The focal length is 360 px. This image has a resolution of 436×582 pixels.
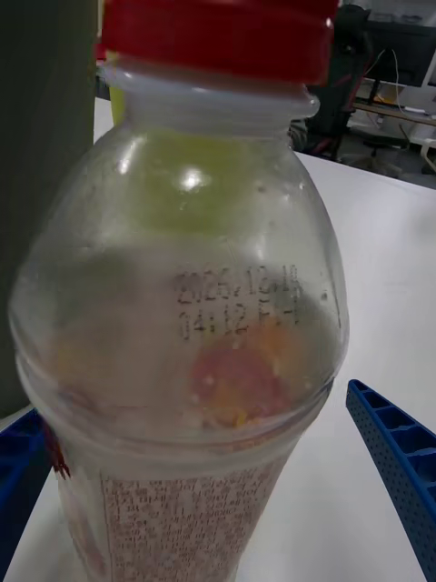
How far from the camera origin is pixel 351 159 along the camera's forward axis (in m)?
3.85

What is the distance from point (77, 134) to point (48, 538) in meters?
0.18

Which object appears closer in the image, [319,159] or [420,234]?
[420,234]

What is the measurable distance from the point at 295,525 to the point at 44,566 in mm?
117

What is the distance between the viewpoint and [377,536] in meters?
0.18

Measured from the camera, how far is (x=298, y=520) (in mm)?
182

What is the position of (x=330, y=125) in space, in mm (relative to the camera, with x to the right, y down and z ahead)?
(819, -1211, 2560)

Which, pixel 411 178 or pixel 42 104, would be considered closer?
pixel 42 104

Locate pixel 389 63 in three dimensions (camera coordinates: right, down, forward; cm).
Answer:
(133.4, -177.5, 273.4)

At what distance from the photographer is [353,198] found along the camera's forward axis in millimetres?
621

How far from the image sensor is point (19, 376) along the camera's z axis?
199 millimetres

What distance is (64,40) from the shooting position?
0.429 ft

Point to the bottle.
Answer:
(183, 346)

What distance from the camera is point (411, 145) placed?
13.035 feet

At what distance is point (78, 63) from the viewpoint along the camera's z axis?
0.14 metres

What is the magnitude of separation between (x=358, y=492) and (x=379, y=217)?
1.524 feet

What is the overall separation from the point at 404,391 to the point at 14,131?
286mm
